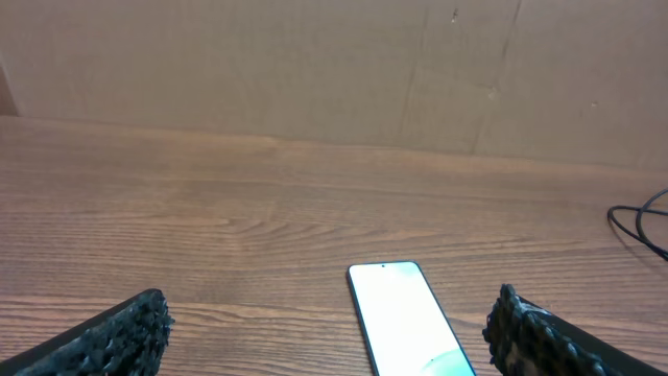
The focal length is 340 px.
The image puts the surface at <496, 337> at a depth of 9.7 centimeters.
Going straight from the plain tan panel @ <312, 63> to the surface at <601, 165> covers 59.7 centimeters.
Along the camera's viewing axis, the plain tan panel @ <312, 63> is 56.0 centimeters out.
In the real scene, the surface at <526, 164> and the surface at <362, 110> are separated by 32.2 centimeters, point to point.
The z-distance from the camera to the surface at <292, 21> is 52.9 centimeters.
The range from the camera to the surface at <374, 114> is 60.5 centimeters.
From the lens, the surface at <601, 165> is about 66.4 centimeters away.
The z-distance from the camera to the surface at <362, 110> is 60.1 centimeters.
